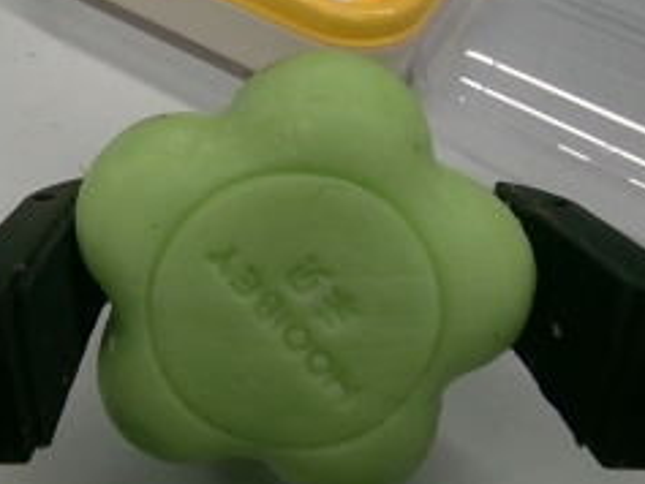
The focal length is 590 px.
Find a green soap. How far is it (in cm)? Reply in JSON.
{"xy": [311, 267], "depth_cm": 6.8}
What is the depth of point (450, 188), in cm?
6.9
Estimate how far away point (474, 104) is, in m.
0.175
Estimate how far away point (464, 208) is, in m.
0.069
